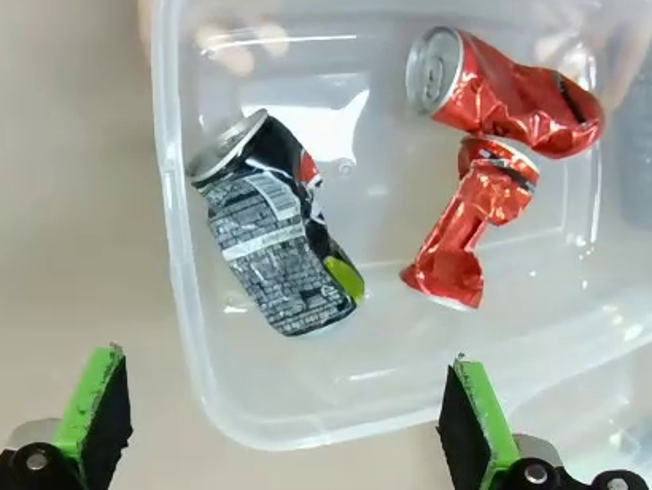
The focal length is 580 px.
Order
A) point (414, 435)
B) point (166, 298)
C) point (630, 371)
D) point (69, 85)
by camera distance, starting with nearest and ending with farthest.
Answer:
point (69, 85) → point (166, 298) → point (414, 435) → point (630, 371)

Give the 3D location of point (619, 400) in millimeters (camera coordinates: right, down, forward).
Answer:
(378, 196, 655)

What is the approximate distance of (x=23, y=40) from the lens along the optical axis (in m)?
0.350

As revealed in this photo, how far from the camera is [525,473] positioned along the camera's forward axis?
10.4 cm

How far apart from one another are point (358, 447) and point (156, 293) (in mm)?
238

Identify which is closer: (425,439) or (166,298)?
(166,298)

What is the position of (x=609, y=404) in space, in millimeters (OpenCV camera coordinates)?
(360, 199, 649)

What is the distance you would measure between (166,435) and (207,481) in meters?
0.060

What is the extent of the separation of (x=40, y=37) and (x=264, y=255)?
0.783 ft

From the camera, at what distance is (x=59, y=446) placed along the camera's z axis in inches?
3.95

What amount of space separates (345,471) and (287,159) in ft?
1.142

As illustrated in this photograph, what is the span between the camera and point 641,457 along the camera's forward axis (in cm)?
63.7

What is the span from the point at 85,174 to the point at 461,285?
0.266m

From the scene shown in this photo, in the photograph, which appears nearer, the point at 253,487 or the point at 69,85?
the point at 69,85

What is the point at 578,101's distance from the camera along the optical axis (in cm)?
31.9

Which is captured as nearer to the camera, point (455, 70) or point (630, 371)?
point (455, 70)

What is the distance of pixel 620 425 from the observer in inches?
26.36

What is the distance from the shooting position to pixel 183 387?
437 mm

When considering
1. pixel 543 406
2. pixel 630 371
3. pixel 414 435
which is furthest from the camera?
pixel 630 371

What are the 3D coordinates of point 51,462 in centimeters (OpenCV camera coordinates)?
(-5.1, 4.2, 9.5)

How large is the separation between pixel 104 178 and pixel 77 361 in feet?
0.463

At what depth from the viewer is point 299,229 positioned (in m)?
0.278

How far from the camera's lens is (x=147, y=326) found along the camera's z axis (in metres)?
0.419
